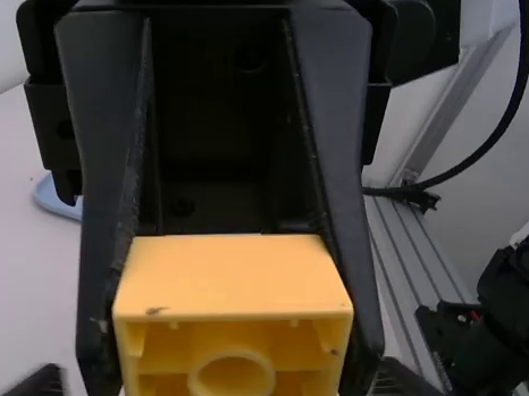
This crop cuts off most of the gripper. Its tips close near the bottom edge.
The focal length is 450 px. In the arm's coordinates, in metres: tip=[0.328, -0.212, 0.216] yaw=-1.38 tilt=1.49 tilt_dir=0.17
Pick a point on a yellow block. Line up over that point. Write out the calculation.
Yellow block: at (233, 277)
Going straight down, the gripper lands at: (219, 385)
Error right in the picture ≈ -0.008 m (measured in the arm's xy plane; from this camera angle, the point appears right of the landing spot)
Error up in the picture ≈ -0.011 m (measured in the arm's xy plane; from this camera angle, the point appears above the landing spot)
Picture right, in the arm's axes = (cos(yaw), sin(yaw)) = (cos(-1.38), sin(-1.38)) = (0.190, -0.982)
Picture up, in the arm's axes = (-sin(yaw), cos(yaw)) = (0.982, 0.190)
Move = error right × picture right + error up × picture up = -0.008 × (0.190, -0.982) + (-0.011) × (0.982, 0.190) = (-0.012, 0.006) m
Goal = tip + move = (0.328, -0.212) + (-0.012, 0.006) = (0.316, -0.206) m
Distance to move = √((-0.012)² + 0.006²) = 0.013 m
Lined up to begin with (within 0.02 m)? 0.013 < 0.02, so yes
